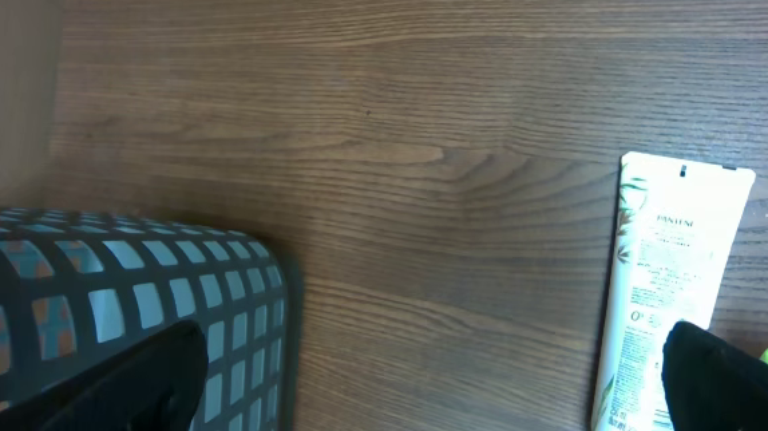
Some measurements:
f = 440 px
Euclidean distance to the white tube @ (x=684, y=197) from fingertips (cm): 25.0
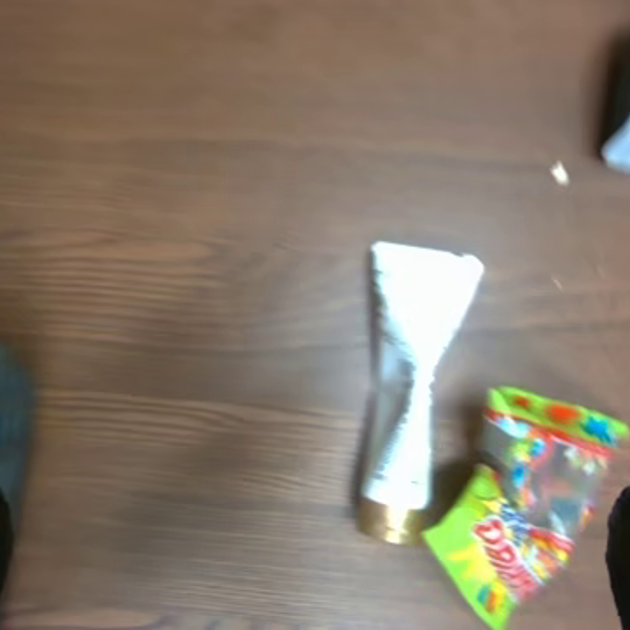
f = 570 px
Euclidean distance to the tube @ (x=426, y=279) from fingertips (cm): 35.9
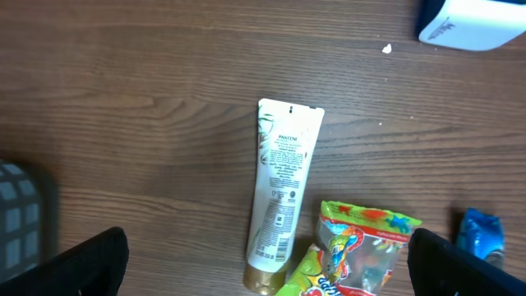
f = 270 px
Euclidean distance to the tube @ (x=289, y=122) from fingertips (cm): 22.5
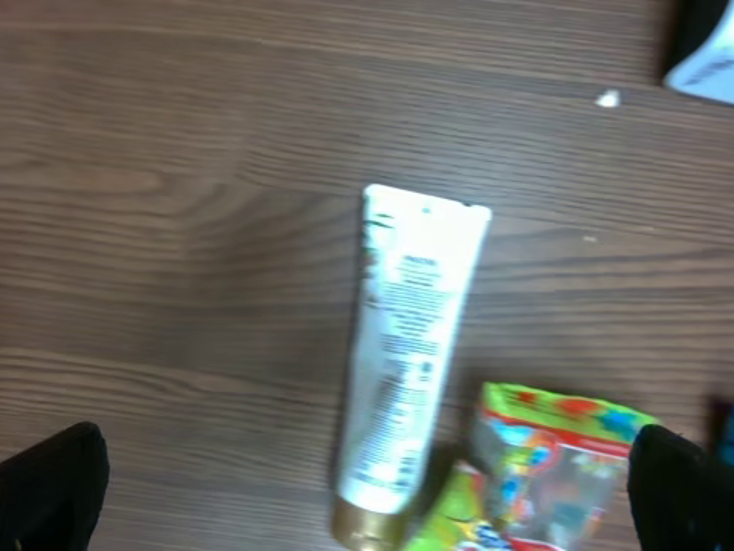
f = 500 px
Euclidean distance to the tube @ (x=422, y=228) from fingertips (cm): 22.5
